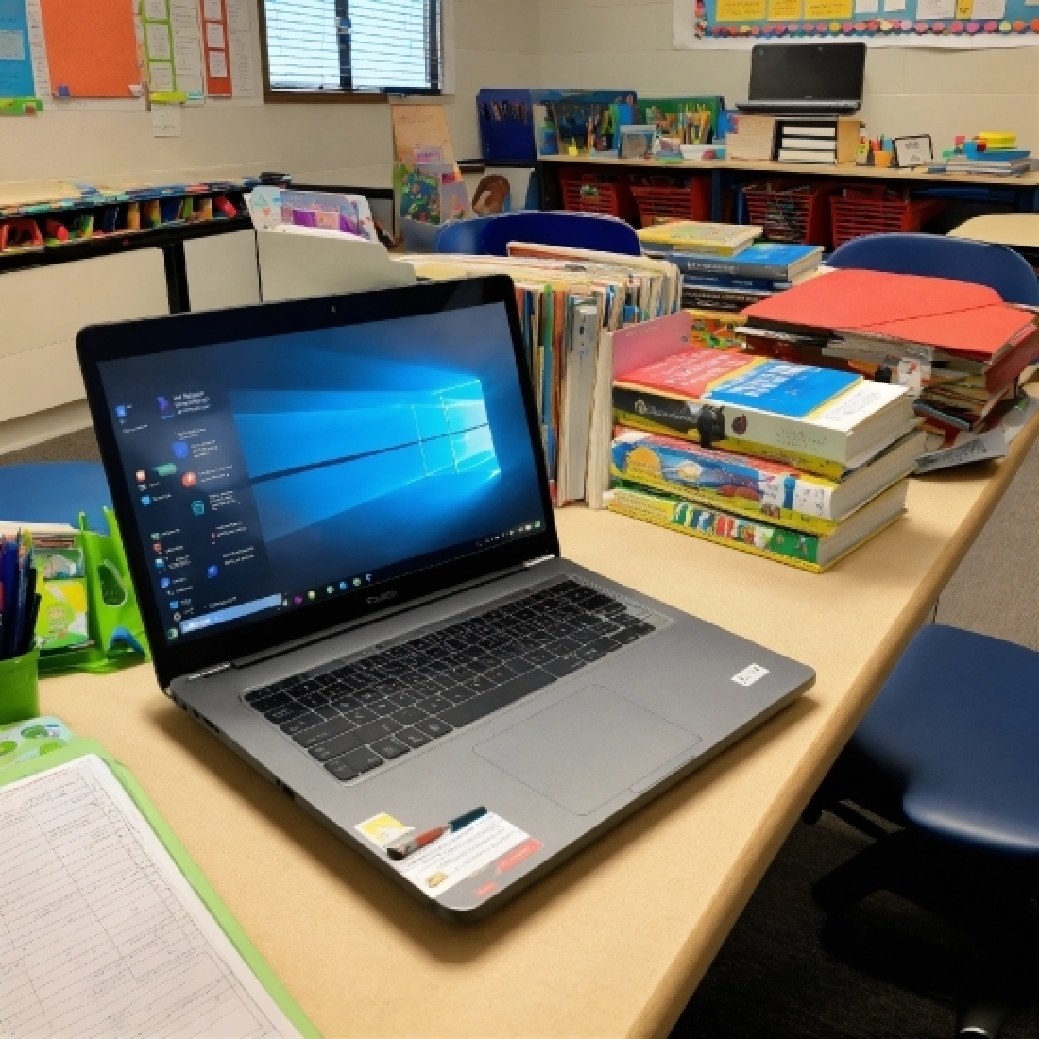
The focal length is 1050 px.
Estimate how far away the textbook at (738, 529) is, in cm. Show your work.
Opposite edges: (607, 508), (904, 504)
True span ≈ 31.8 cm
Span in pixels = √((904 − 607)² + (508 − 504)²) = 297 px
Depth = focal length × true span ÷ span in pixels = 1050 × 31.8 ÷ 297 = 112.4 cm
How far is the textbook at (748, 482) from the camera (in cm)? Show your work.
Opposite edges: (609, 474), (907, 478)
True span ≈ 31.8 cm
Span in pixels = √((907 − 609)² + (478 − 474)²) = 298 px
Depth = focal length × true span ÷ span in pixels = 1050 × 31.8 ÷ 298 = 112.0 cm
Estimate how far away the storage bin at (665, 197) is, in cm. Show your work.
Opposite edges: (632, 197), (710, 193)
True span ≈ 36.4 cm
Span in pixels = √((710 − 632)² + (197 − 193)²) = 78 px
Depth = focal length × true span ÷ span in pixels = 1050 × 36.4 ÷ 78 = 490.0 cm
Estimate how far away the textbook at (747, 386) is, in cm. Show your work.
Opposite edges: (615, 344), (913, 428)
True span ≈ 34.0 cm
Span in pixels = √((913 − 615)² + (428 − 344)²) = 310 px
Depth = focal length × true span ÷ span in pixels = 1050 × 34.0 ÷ 310 = 115.2 cm
